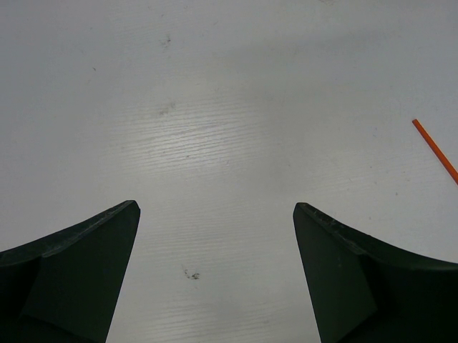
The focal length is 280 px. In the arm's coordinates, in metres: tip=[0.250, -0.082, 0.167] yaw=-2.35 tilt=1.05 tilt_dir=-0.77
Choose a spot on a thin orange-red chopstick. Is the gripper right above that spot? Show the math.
Thin orange-red chopstick: pixel (433, 146)
Going straight down, the gripper lands at: (224, 215)
Gap right in the picture ≈ 0.228 m
Gap up in the picture ≈ 0.075 m
Picture right, in the arm's axes = (cos(yaw), sin(yaw)) = (cos(-2.35), sin(-2.35)) = (-0.703, -0.711)
Picture up, in the arm's axes = (-sin(yaw), cos(yaw)) = (0.711, -0.703)
Move = gap right × picture right + gap up × picture up = 0.228 × (-0.703, -0.711) + 0.075 × (0.711, -0.703) = (-0.107, -0.215) m
Goal = tip + move = (0.250, -0.082) + (-0.107, -0.215) = (0.143, -0.297) m
Distance to move = √((-0.107)² + (-0.215)²) = 0.240 m
Lined up (within 0.02 m)? 0.240 ≥ 0.02, so no
